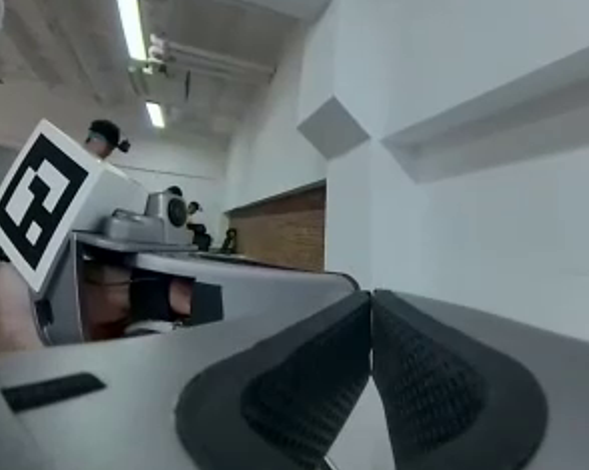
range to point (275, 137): 2.80 m
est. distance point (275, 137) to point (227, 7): 1.48 m
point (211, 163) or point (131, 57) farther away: point (211, 163)
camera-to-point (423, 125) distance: 0.83 m
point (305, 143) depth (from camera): 1.99 m
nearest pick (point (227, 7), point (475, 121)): point (475, 121)
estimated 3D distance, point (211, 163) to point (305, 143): 5.14 m
